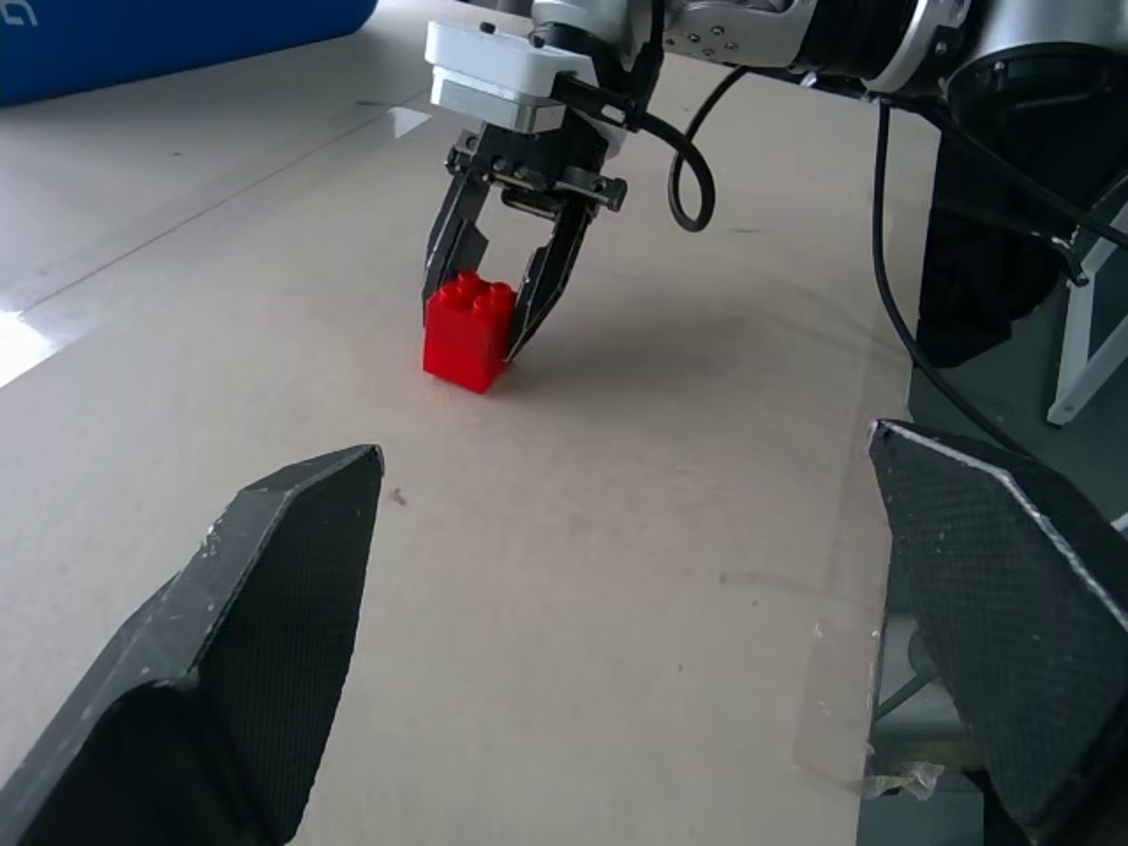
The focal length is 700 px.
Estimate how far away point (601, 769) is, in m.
0.188
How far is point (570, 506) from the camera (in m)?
0.253
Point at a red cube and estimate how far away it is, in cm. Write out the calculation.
Pixel: (469, 332)
Edges: (457, 384), (476, 272)
Size in pixels = √((476 − 457)² + (384 − 272)²) = 114 px
True size ≈ 4.7 cm
Depth = focal length × true size / size in pixels = 700 × 4.7 / 114 = 28.9 cm
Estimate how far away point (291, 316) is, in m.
0.310
